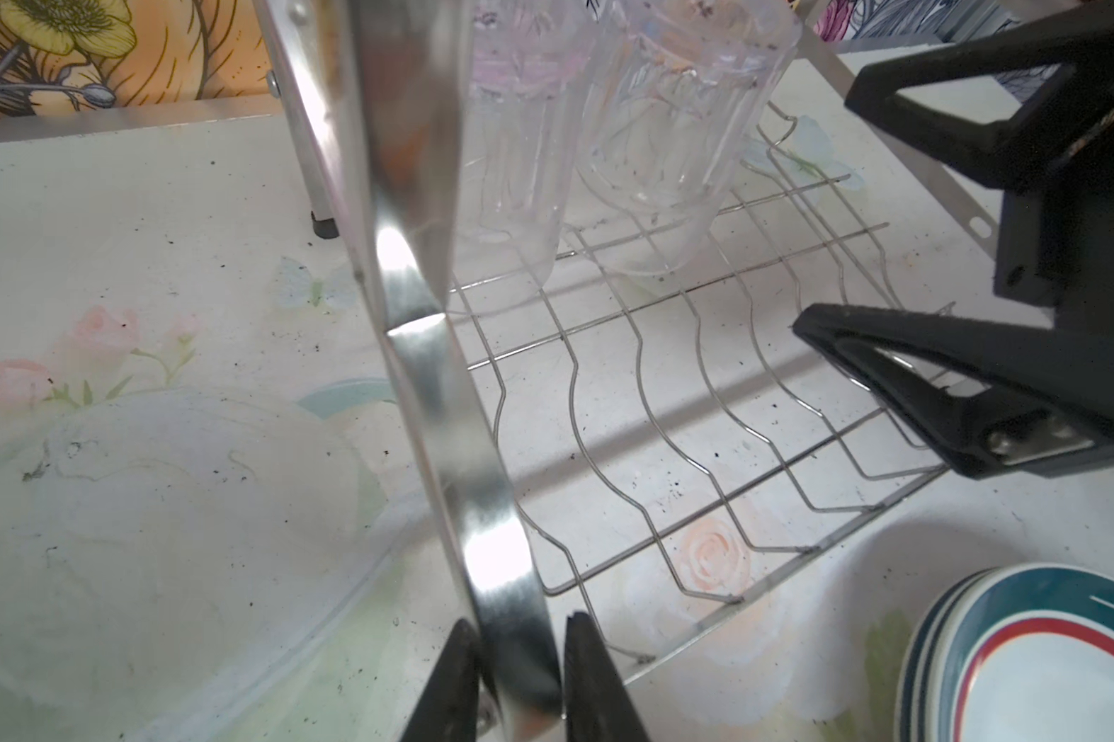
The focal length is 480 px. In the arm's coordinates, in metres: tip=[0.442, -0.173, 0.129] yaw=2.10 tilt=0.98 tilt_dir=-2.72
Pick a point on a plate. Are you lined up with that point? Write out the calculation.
Plate: pixel (1073, 682)
Where the gripper would land if lowered vertically: (521, 648)
Offset right in the picture ~ 0.274 m
Offset up in the picture ~ -0.012 m
Picture right, in the arm's axes = (cos(yaw), sin(yaw)) = (cos(2.10), sin(2.10)) = (-0.505, 0.863)
Picture up, in the arm's axes = (-sin(yaw), cos(yaw)) = (-0.863, -0.505)
Move = offset right * picture right + offset up * picture up = 0.274 * (-0.505, 0.863) + (-0.012) * (-0.863, -0.505) = (-0.128, 0.243) m
New position = tip + move = (0.442, -0.173) + (-0.128, 0.243) = (0.314, 0.070) m
Distance to move = sqrt((-0.128)**2 + 0.243**2) = 0.275 m
Lined up (within 0.02 m)? 0.275 >= 0.02, so no
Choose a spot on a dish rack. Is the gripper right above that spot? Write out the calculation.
Dish rack: pixel (700, 457)
Where the gripper would land if lowered vertically: (521, 648)
Offset right in the picture ~ 0.113 m
Offset up in the picture ~ 0.083 m
Picture right, in the arm's axes = (cos(yaw), sin(yaw)) = (cos(2.10), sin(2.10)) = (-0.505, 0.863)
Picture up, in the arm's axes = (-sin(yaw), cos(yaw)) = (-0.863, -0.505)
Move = offset right * picture right + offset up * picture up = 0.113 * (-0.505, 0.863) + 0.083 * (-0.863, -0.505) = (-0.129, 0.056) m
New position = tip + move = (0.442, -0.173) + (-0.129, 0.056) = (0.313, -0.117) m
Distance to move = sqrt((-0.129)**2 + 0.056**2) = 0.141 m
Lined up (within 0.02 m)? 0.141 >= 0.02, so no
